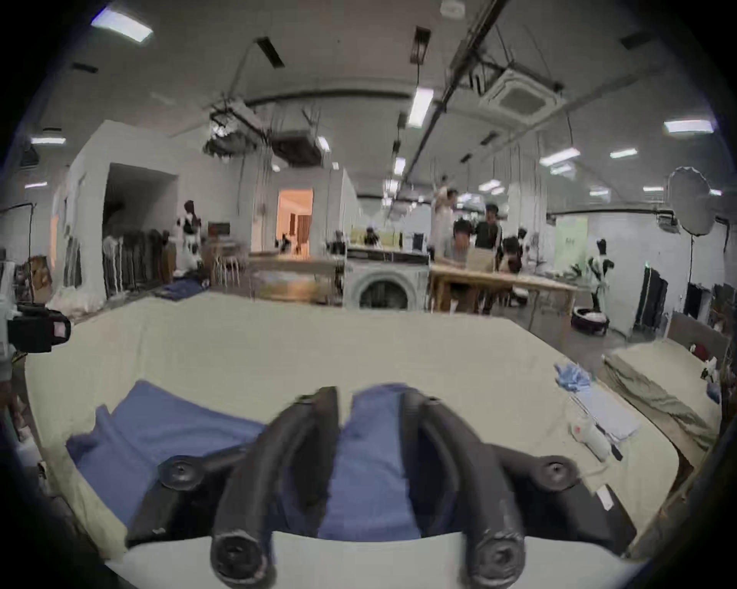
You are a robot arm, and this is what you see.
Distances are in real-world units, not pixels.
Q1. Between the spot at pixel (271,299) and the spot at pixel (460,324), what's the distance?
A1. I get 136.4 centimeters.

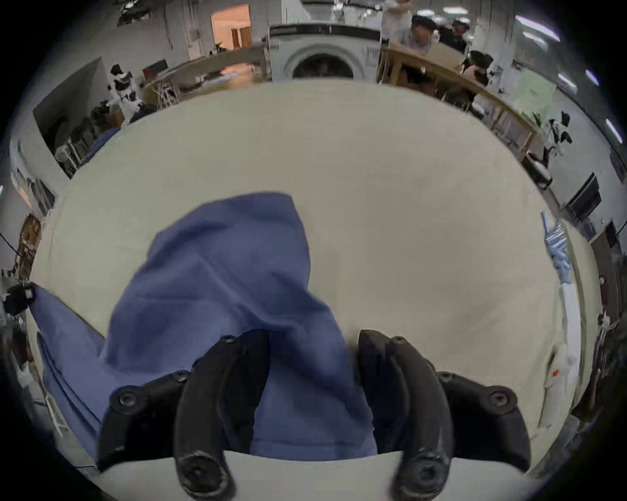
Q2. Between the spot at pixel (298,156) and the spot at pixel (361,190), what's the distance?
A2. I get 8.5 centimeters.

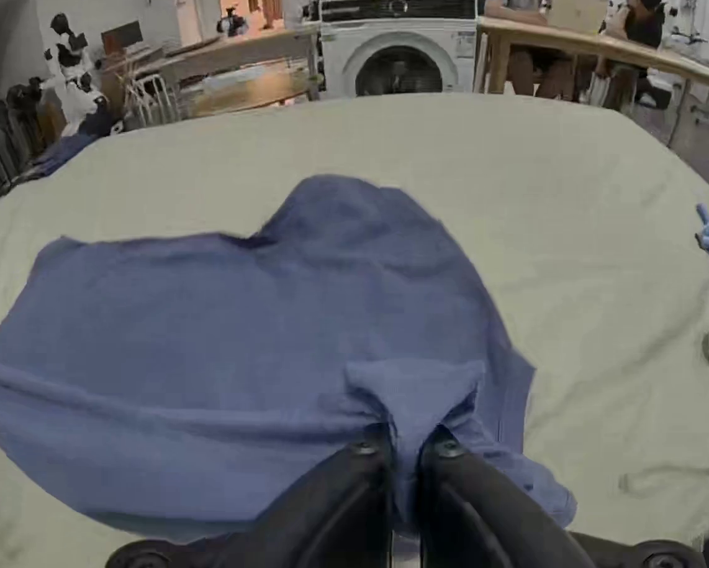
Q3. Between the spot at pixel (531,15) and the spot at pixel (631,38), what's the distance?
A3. I get 81.2 centimeters.

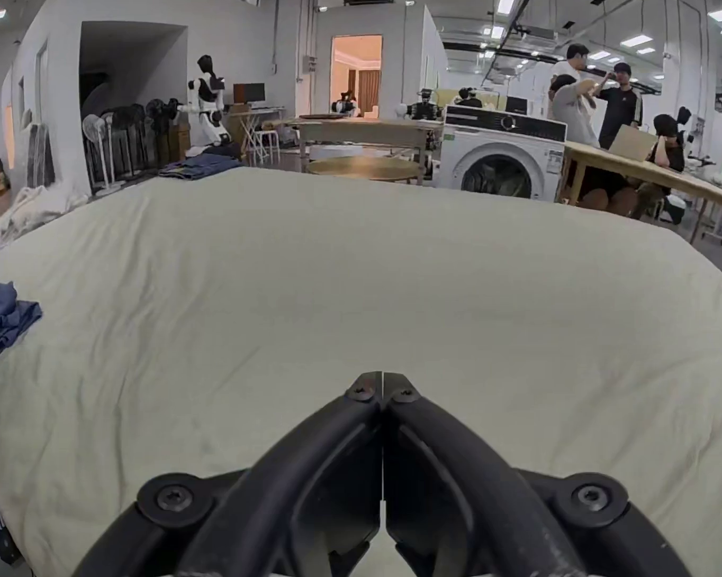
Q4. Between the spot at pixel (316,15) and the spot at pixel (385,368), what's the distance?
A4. I get 718.4 centimeters.

